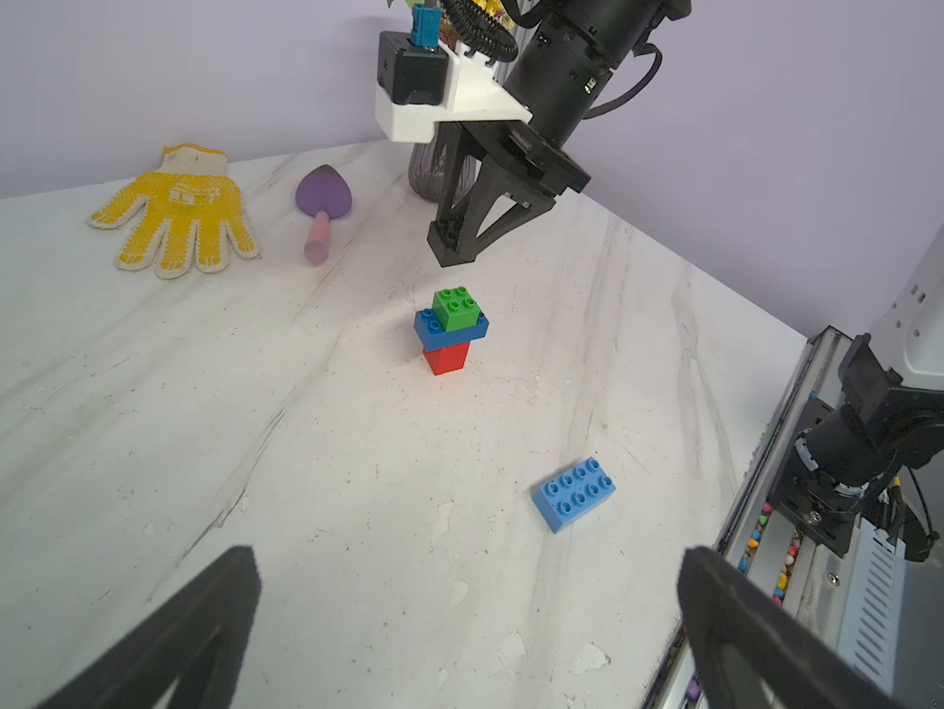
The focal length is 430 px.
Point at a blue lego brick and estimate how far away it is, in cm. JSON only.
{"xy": [571, 494], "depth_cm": 35.2}
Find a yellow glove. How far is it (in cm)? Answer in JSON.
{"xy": [188, 196], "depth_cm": 51.1}
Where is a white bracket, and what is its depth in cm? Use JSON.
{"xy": [473, 100], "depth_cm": 25.7}
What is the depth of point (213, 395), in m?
0.357
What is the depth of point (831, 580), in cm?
37.7
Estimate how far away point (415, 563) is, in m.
0.306
